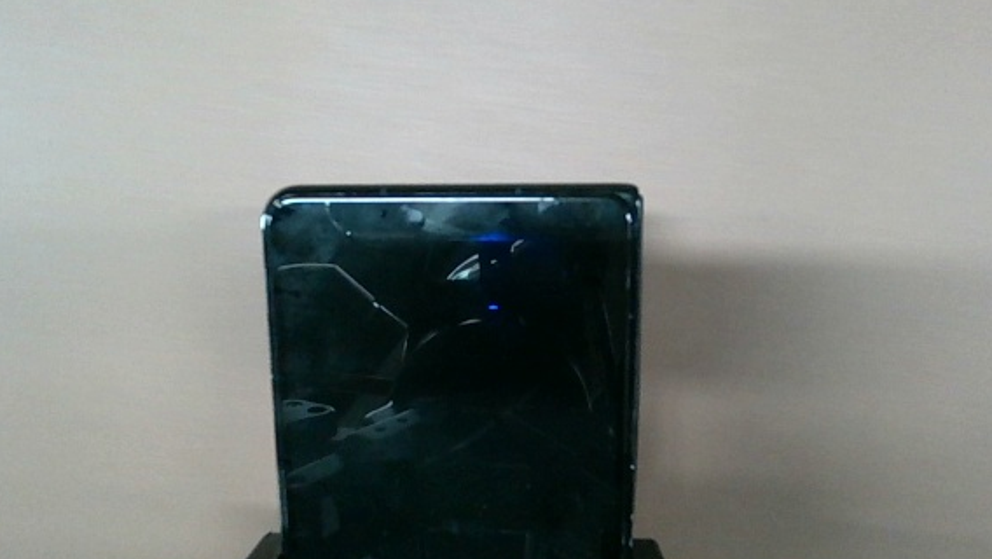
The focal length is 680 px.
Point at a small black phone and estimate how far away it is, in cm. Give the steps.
Location: (453, 325)
Edge pixels: (278, 451), (634, 451)
Apparent size = 634 − 278 = 356 px
Physical size ≈ 6.8 cm
Depth = focal length × physical size / apparent size = 680 × 6.8 / 356 = 13.0 cm
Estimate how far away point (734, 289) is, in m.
0.166
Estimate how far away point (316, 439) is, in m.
0.128
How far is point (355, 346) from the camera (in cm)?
12.4
